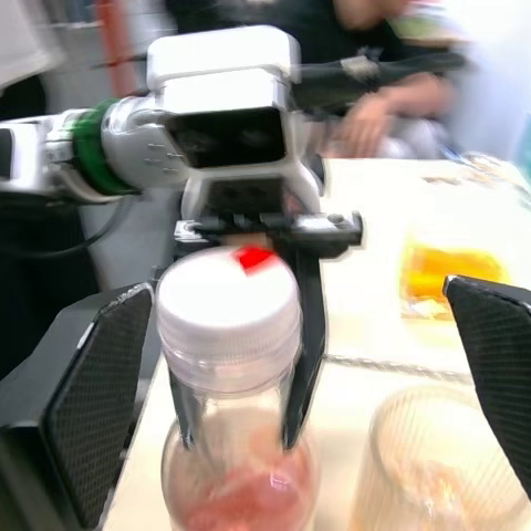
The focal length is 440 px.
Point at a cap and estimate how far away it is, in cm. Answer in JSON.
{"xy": [229, 314], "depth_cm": 9.7}
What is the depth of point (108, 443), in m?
0.073
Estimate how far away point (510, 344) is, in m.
0.077
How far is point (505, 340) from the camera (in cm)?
7.9
